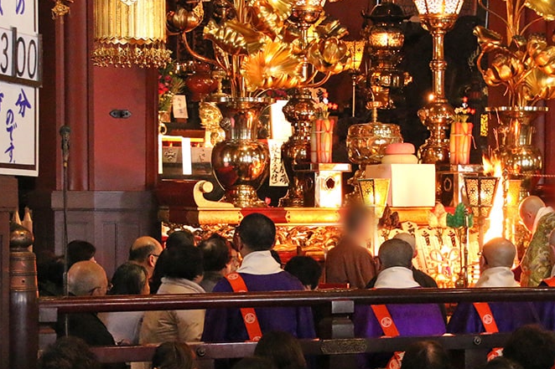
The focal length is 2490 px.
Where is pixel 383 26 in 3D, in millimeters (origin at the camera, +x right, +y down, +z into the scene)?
(1156, -1727, 27123)

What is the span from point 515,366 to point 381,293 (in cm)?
255

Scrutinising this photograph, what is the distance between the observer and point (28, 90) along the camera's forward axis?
364 inches

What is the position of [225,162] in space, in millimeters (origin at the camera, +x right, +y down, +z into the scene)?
(-391, -162, 18567)

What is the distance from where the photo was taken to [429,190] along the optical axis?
19.1m

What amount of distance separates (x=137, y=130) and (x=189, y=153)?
2747 millimetres

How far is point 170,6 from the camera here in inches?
1019

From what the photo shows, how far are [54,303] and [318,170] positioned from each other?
1111cm

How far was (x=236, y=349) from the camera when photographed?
1007cm

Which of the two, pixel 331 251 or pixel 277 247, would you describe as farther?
pixel 277 247

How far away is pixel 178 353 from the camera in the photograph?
8.42m

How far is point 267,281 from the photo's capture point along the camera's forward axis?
1142 centimetres

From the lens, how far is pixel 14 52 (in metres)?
9.07

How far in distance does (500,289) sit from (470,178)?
713 cm

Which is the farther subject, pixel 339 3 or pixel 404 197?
pixel 339 3

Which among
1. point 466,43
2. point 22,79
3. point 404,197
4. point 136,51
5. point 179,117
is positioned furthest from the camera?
point 466,43

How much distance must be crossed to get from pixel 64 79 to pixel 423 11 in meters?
3.21

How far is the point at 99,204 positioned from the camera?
21.0 metres

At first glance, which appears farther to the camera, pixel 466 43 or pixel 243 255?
pixel 466 43

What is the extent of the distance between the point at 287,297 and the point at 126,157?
11509 mm

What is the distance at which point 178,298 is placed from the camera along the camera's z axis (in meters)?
9.87

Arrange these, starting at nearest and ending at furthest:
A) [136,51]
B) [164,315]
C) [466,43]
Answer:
[164,315] → [136,51] → [466,43]

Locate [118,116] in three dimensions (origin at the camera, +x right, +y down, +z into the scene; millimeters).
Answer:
(-1365, -584, 21419)
